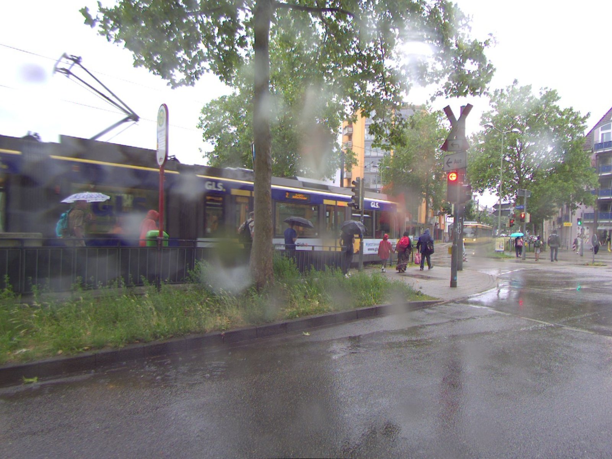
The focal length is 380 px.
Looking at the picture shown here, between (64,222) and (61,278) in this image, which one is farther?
(64,222)

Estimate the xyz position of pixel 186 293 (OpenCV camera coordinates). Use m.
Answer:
(-2.08, 1.06, 6.56)

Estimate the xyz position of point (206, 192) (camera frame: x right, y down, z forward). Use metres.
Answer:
(-2.86, -1.02, 10.84)

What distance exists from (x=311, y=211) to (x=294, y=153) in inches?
698

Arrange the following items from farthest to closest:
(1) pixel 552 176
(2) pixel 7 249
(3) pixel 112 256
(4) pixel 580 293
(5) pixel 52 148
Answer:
(1) pixel 552 176 > (4) pixel 580 293 > (5) pixel 52 148 > (3) pixel 112 256 > (2) pixel 7 249

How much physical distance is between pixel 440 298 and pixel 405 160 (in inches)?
1793

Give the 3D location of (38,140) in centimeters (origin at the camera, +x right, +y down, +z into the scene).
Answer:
(-587, -187, 832)

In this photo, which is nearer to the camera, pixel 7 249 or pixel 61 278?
pixel 7 249

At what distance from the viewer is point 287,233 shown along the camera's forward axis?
1059 cm

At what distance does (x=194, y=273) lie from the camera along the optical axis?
6.27 m

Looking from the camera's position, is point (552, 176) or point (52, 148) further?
point (552, 176)

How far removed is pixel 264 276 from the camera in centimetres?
689

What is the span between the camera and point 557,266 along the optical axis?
15.6 meters

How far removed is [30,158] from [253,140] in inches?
194

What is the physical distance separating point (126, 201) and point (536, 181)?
39.0 m

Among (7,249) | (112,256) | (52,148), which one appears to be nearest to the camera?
(7,249)

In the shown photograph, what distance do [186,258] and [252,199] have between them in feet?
6.38

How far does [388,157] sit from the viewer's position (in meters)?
51.9

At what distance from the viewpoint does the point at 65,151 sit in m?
8.67

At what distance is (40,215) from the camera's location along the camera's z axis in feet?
27.0

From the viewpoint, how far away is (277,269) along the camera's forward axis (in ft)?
24.9

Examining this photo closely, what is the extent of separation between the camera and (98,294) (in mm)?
5350

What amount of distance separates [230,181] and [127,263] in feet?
16.6
